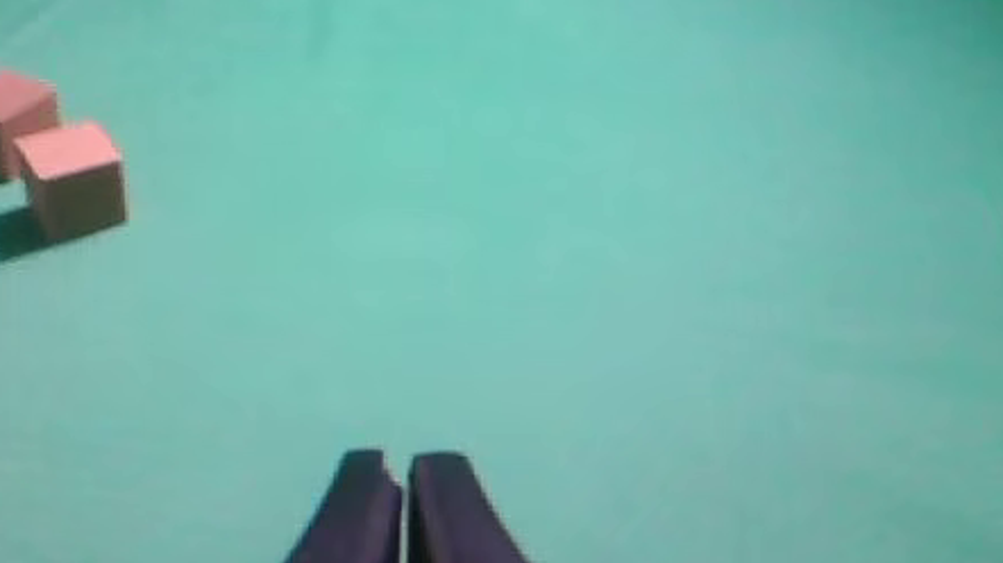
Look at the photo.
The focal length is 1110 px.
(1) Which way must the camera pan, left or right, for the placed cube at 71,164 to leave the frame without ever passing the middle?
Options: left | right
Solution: right
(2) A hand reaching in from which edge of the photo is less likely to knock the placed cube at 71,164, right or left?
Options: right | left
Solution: right
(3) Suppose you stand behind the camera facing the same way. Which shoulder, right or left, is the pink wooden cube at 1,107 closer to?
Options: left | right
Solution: left
